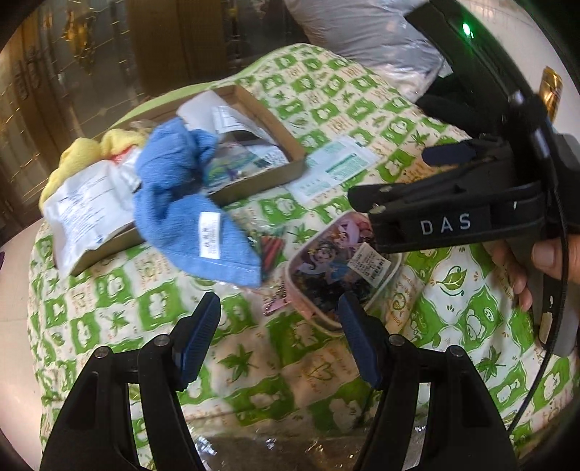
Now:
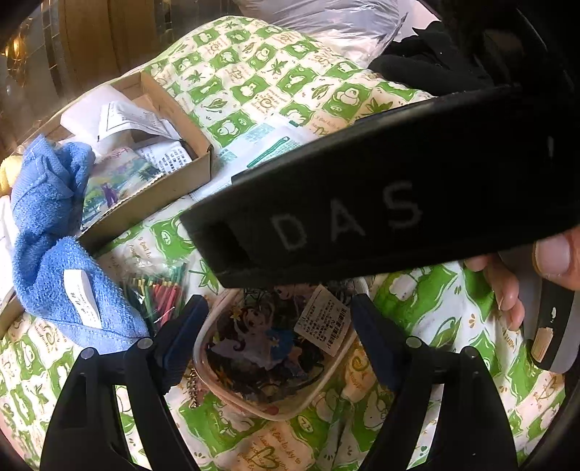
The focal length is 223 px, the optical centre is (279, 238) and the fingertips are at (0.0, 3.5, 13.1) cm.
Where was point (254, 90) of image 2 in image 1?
[329, 114]
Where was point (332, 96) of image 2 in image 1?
[387, 126]
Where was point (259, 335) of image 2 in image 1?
[324, 264]
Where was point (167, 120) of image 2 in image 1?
[262, 128]
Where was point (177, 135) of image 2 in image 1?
[273, 141]
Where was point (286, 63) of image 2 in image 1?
[353, 95]
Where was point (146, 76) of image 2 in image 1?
[241, 90]
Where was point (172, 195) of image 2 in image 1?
[271, 183]
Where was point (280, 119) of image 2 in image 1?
[349, 140]
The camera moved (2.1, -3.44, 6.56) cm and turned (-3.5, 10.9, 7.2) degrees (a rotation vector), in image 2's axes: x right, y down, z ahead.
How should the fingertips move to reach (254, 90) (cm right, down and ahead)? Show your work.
In image 1: (329, 114)
Lens distortion: too large to triangulate
Estimated depth: about 19.2 cm
Right of the camera: about -2.5 cm
Down from the camera: about -15.2 cm
Offset = (right, down, depth) - fingertips = (-2.5, -15.2, 19.2) - (0.0, 3.5, 13.1) = (-2.5, -18.7, 6.1) cm
Between the fingers? no
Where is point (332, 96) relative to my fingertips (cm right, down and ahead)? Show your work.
In image 1: (387, 126)
Lens distortion: too large to triangulate
Estimated depth: about 17.5 cm
Right of the camera: about 5.0 cm
Down from the camera: about -13.4 cm
Offset = (right, down, depth) - fingertips = (5.0, -13.4, 17.5) - (0.0, 3.5, 13.1) = (5.0, -16.9, 4.4) cm
Between the fingers? no
